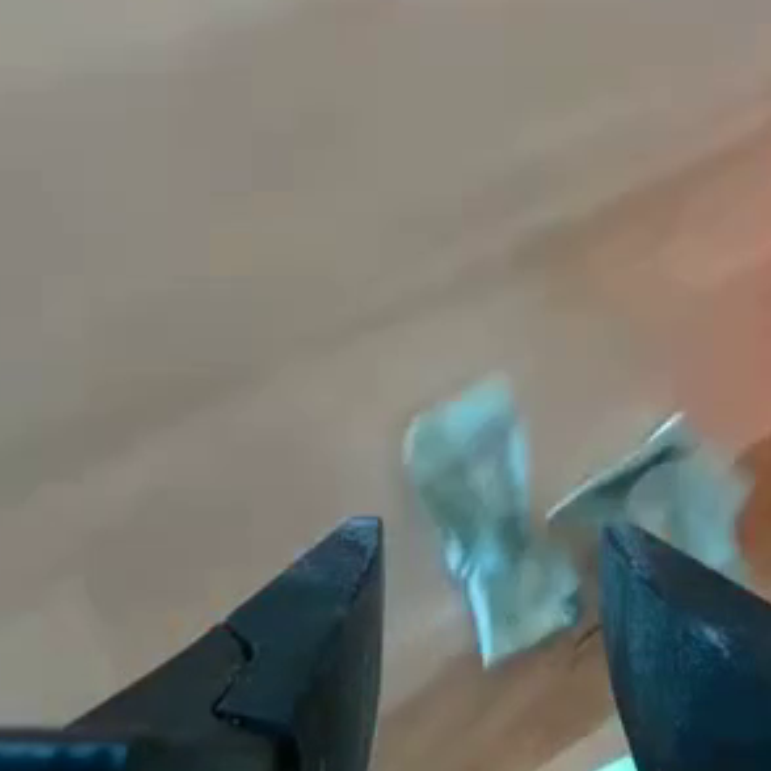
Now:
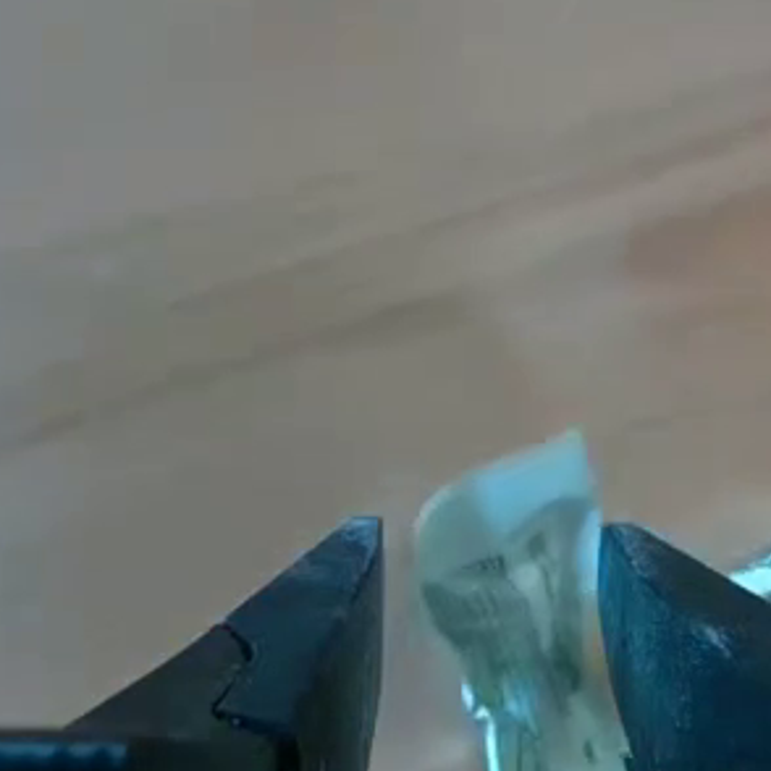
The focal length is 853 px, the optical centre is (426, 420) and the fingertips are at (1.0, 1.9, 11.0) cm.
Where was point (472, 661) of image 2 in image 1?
[452, 534]
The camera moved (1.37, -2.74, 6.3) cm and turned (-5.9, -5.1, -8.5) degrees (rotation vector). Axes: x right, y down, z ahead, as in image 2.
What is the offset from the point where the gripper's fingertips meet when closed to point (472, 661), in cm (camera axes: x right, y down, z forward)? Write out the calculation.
In image 1: (452, 534)
Lens distortion: small
Without the rotation = (452, 534) rotated by (5.9, 5.1, 8.5) degrees = (517, 454)
Disparity in y = 454 - 661 = -207 px
Pixels from centre = 454 - 420 = 34 px
Depth = (focal length × move down - pixels from centre × move ahead) / disparity = (853 × (-2.74) - 34 × 6.3) / (-207) = (-2337.22 - 214.2) / (-207) = -2551.42 / (-207) = 12.3 cm
Right of the camera = (x - centre x) × depth / focal length = (472 - 426) × 12.3 / 853 = 0.7 cm
Down from the camera = (y - centre y) × depth / focal length = (661 - 420) × 12.3 / 853 = 3.5 cm
From the fingertips = (right, down, depth) - fingertips = (0.7, 3.5, 12.3) - (1.0, 1.9, 11.0) = (-0.3, 1.6, 1.3) cm
Is that point where the fingertips would close? no
